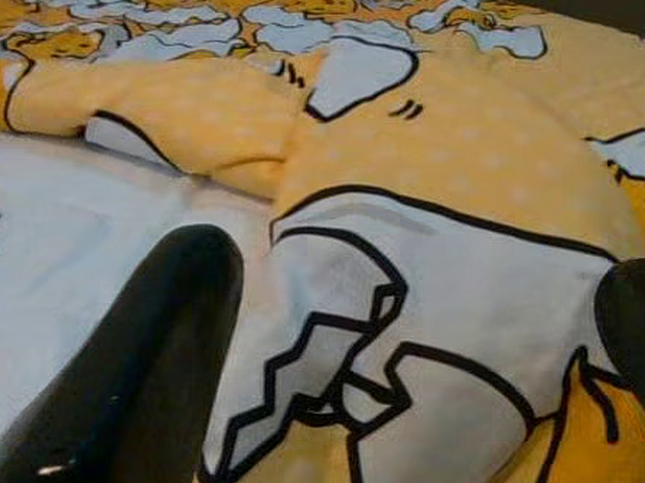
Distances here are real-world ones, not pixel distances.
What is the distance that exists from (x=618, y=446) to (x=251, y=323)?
0.569 feet

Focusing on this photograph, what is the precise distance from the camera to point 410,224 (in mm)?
289

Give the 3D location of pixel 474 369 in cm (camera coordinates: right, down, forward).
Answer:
(6.8, 5.8, 25.7)

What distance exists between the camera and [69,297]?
1.067ft

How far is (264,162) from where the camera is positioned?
1.267 feet

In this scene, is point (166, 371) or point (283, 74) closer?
point (166, 371)

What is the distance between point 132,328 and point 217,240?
1.18 inches

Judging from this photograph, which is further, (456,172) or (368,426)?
(456,172)

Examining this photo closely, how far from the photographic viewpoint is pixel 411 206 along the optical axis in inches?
11.64

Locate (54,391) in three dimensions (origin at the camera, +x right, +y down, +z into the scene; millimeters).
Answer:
(-29, 16, 67)

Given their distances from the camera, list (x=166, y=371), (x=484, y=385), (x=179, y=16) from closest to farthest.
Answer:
(x=166, y=371)
(x=484, y=385)
(x=179, y=16)

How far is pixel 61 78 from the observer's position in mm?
484

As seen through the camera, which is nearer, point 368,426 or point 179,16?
point 368,426

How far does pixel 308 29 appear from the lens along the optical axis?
2.371 ft

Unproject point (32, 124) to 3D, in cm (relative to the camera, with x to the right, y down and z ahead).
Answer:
(-22.7, -9.2, 47.9)

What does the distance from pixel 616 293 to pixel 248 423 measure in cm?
19.1

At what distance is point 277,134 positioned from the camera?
0.393 metres

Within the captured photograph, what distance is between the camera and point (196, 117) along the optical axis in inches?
16.30

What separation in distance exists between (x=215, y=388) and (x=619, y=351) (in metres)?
0.068

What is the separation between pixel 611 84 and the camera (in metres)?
0.535

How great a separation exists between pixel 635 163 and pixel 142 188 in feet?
1.176

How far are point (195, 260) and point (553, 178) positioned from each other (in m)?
0.256

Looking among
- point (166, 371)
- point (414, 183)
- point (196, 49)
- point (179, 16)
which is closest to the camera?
point (166, 371)
